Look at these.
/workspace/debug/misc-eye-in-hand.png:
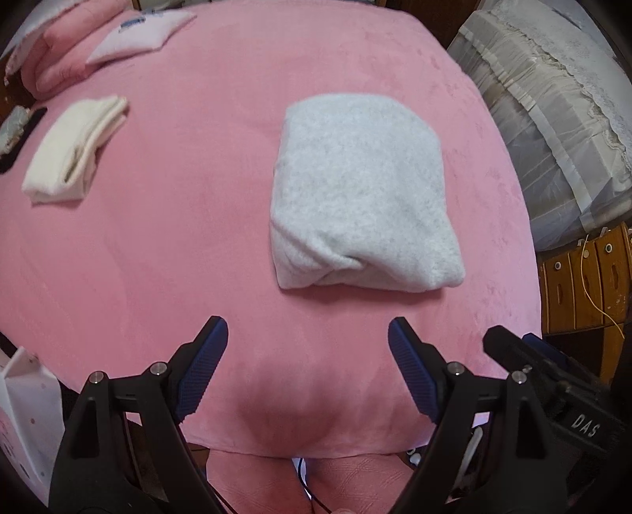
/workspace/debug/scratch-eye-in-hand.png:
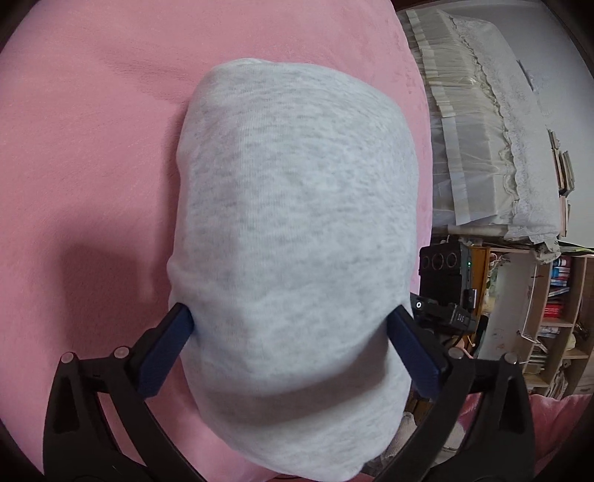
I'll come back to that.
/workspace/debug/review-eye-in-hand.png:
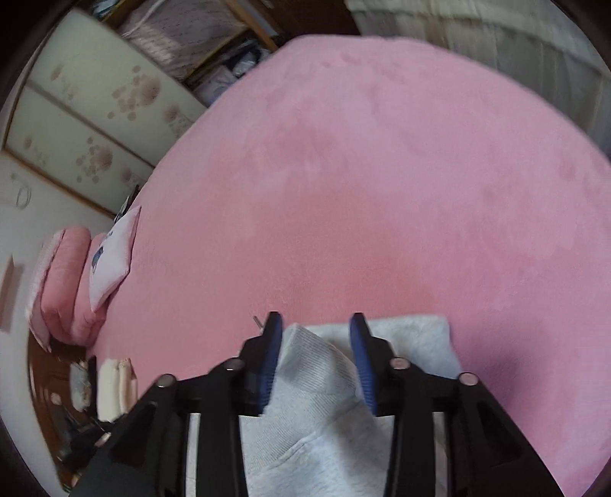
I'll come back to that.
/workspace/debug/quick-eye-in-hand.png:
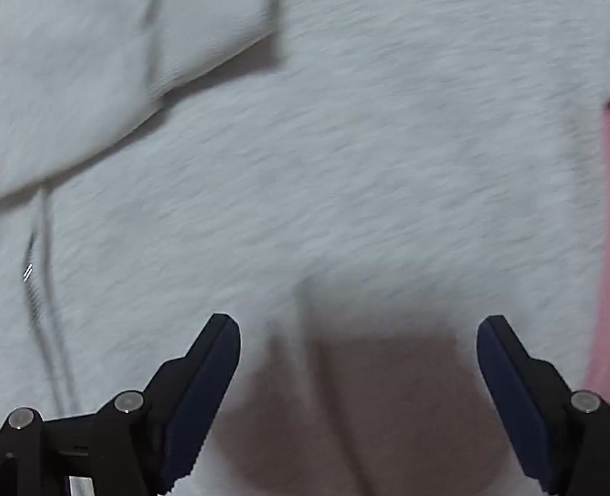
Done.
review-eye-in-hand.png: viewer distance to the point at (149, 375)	44.4 centimeters
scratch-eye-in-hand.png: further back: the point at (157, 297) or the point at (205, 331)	the point at (157, 297)
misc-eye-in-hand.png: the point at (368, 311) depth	32.2 centimeters
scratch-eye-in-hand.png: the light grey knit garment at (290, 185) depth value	8.1 centimeters
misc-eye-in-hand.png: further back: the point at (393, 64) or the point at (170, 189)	the point at (393, 64)
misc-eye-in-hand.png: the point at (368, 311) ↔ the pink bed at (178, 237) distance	29.8 centimeters
